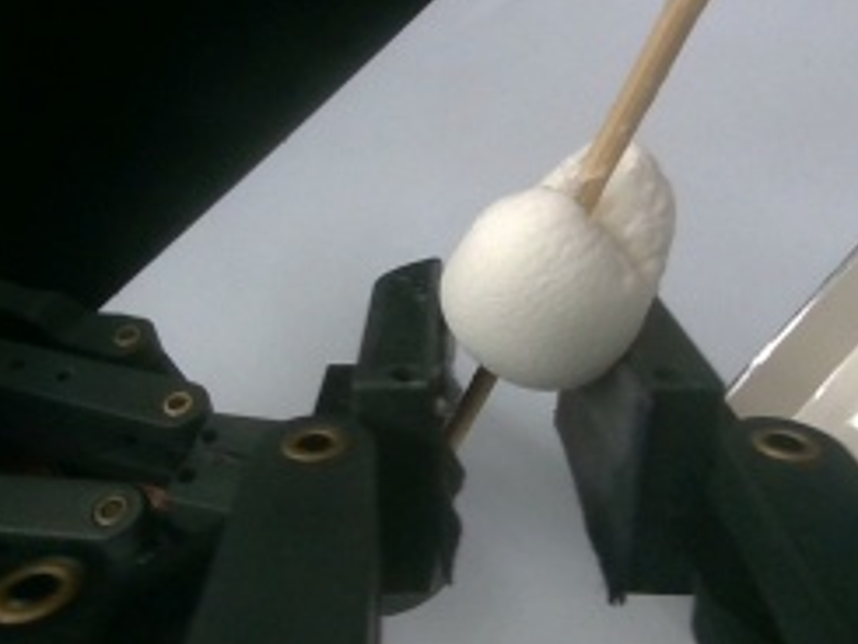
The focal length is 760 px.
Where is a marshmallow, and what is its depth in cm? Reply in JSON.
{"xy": [551, 278], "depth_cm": 7.6}
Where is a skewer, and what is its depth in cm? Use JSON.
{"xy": [628, 113], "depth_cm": 7.5}
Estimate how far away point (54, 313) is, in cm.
14.1
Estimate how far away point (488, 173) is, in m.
0.315
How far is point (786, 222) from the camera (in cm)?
22.5
